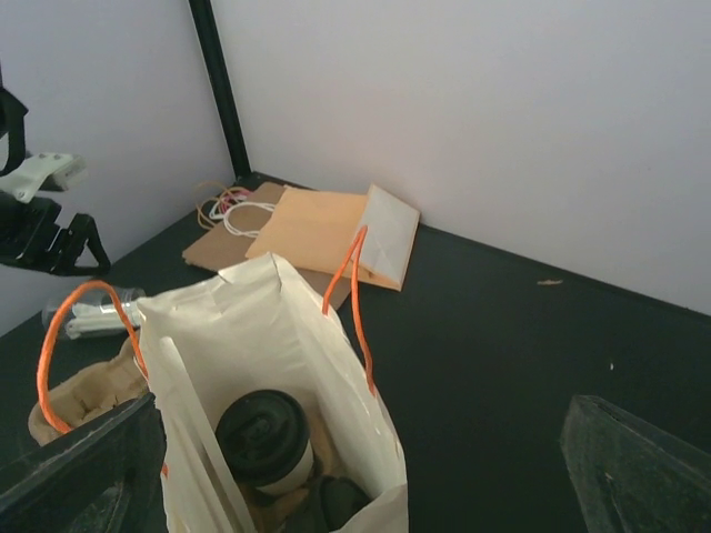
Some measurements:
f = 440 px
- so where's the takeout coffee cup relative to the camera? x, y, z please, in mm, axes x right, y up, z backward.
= [-81, -148, -395]
